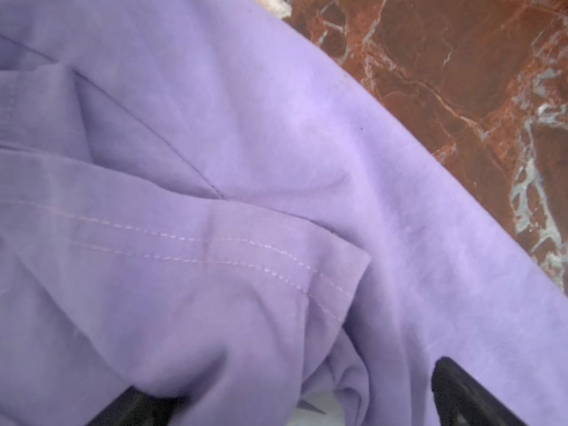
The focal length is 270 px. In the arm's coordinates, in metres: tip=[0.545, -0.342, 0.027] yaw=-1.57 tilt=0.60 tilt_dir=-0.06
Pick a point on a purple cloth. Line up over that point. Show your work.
Purple cloth: at (190, 223)
Where the gripper would land: (303, 377)
Error right in the image ≈ -0.038 m
Error up in the image ≈ 0.050 m
Image right, in the arm's axes = (cos(yaw), sin(yaw)) = (cos(-1.57), sin(-1.57)) = (0.001, -1.000)
Image up, in the arm's axes = (-sin(yaw), cos(yaw)) = (1.000, 0.001)
Move = error right × image right + error up × image up = -0.038 × (0.001, -1.000) + 0.050 × (1.000, 0.001) = (0.050, 0.038) m
Goal = tip + move = (0.545, -0.342) + (0.050, 0.038) = (0.595, -0.304) m
Length of the move = √(0.050² + 0.038²) = 0.063 m
Lined up before moving (within 0.02 m)? 0.063 ≥ 0.02, so no
